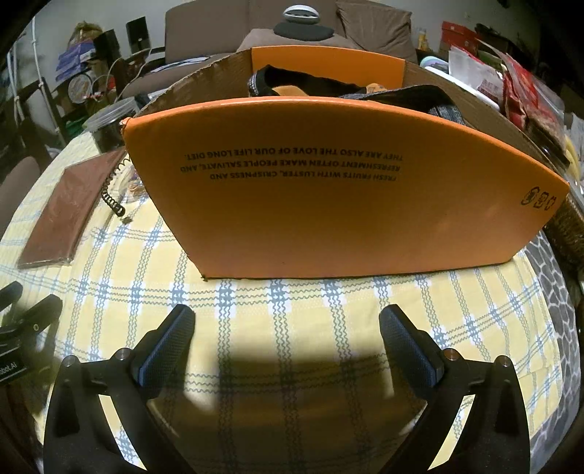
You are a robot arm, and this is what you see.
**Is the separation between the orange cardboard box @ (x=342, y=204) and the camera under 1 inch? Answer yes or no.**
No.

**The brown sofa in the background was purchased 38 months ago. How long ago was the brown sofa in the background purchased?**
The brown sofa was purchased 38 months ago.

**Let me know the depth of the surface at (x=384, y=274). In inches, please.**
About 4.6 inches.

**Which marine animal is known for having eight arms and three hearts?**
The octopus

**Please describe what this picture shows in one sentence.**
A black robotic gripper is positioned before an open orange box containing dark fabric, which stands on a table covered with a yellow and blue checked cloth in a cluttered room.

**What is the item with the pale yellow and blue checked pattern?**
A tablecloth

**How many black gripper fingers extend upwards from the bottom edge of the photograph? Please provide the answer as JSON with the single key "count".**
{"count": 2}

